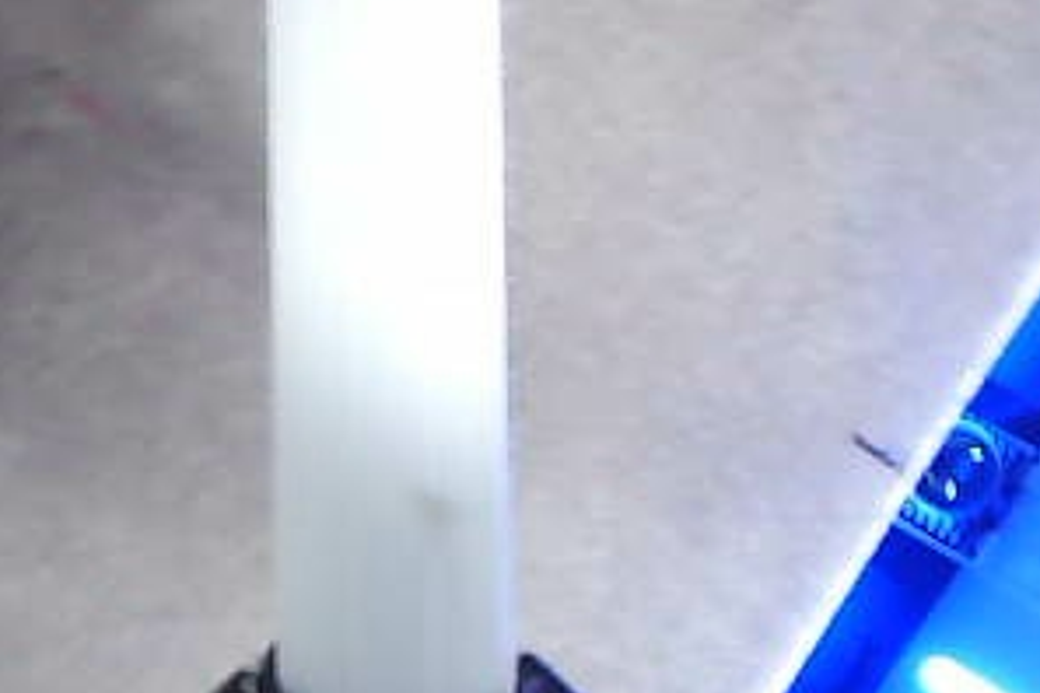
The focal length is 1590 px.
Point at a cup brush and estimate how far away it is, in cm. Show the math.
Location: (376, 180)
Edge pixels: (271, 389), (505, 386)
Apparent size = √((505 - 271)² + (389 - 386)²) = 234 px
Real size ≈ 1.7 cm
Distance from the camera = focal length · real size / apparent size = 1590 · 1.7 / 234 = 11.6 cm
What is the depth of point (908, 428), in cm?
25.5
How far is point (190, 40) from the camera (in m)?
0.262
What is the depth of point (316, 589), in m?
0.114
